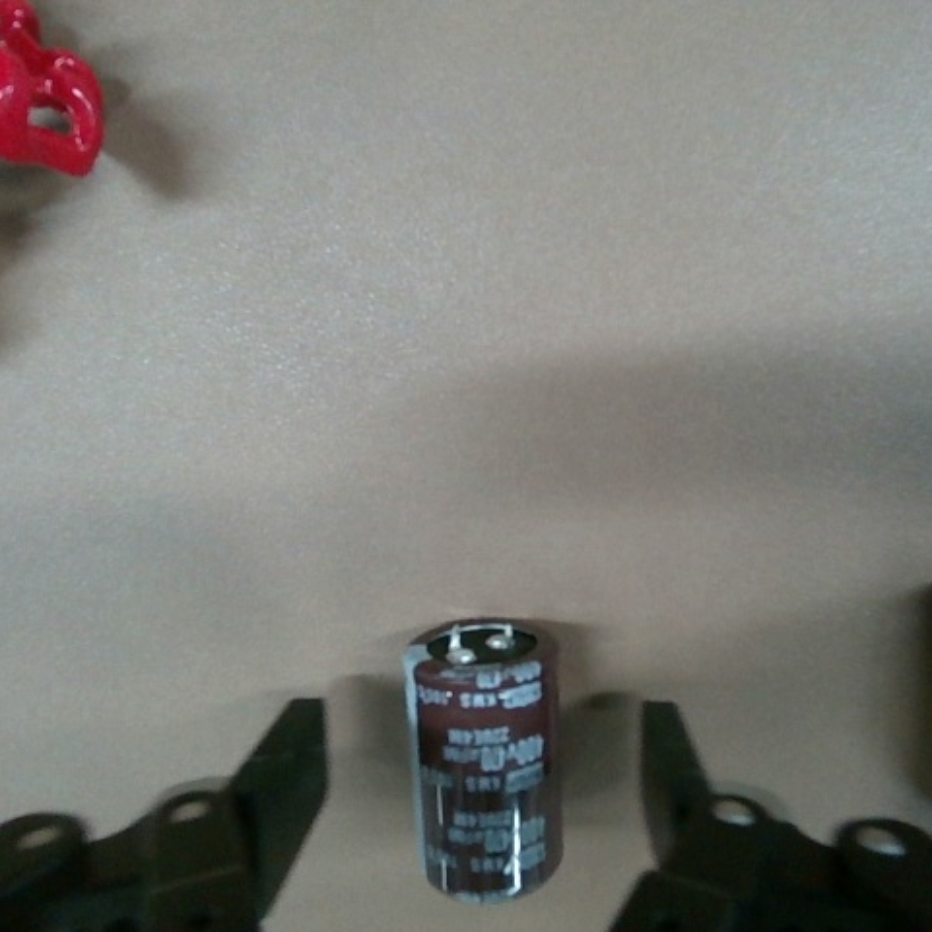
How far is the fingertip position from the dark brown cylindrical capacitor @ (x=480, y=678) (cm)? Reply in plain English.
The dark brown cylindrical capacitor @ (x=480, y=678) is located 4.6 cm from the end effector's fingertips.
